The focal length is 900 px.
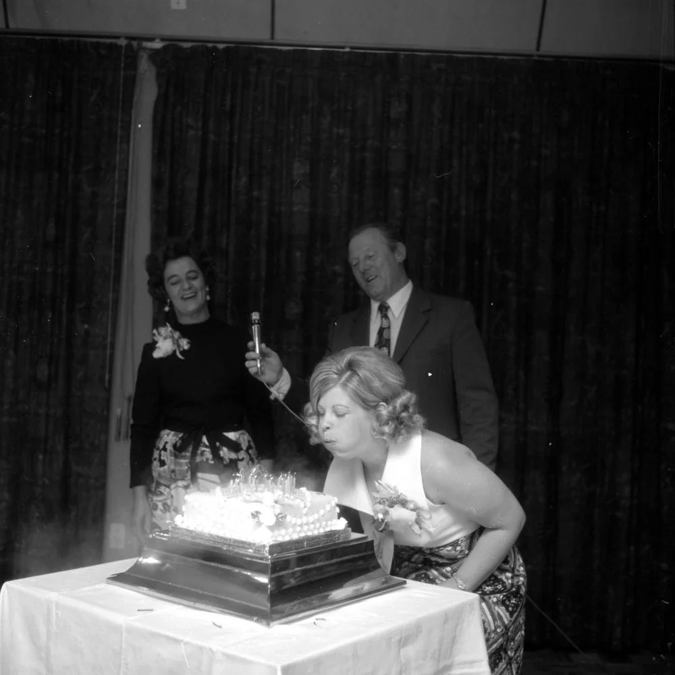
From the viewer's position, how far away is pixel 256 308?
4.09 m

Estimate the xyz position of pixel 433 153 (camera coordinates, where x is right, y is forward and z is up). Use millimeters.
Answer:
(435, 4086, 837)

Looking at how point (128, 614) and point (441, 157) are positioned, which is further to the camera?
point (441, 157)

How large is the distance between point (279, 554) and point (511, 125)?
117 inches

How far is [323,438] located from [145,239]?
8.03 ft

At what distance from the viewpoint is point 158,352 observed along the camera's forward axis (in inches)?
121

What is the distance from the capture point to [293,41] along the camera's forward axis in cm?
404

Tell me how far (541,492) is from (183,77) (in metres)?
2.49

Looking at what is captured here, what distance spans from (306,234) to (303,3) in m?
1.01

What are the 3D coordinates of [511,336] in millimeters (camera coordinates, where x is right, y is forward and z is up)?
(793, 4098, 5)

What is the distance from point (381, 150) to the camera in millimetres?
4094

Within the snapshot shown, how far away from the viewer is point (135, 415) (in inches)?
122

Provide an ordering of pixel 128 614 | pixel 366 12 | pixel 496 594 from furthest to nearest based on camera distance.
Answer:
pixel 366 12
pixel 496 594
pixel 128 614

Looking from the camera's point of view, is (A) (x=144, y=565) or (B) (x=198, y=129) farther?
(B) (x=198, y=129)

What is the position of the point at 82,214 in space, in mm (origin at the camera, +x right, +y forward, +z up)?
(-1170, 4109, 564)

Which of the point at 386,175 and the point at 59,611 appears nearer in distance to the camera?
the point at 59,611

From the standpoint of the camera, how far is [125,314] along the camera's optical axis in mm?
4184

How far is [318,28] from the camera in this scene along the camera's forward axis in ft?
13.1

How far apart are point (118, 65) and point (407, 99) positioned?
1.32 m

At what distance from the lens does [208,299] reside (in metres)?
3.28

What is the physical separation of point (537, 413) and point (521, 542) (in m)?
0.59

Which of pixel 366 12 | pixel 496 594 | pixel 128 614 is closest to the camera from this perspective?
pixel 128 614

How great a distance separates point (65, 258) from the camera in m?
4.10
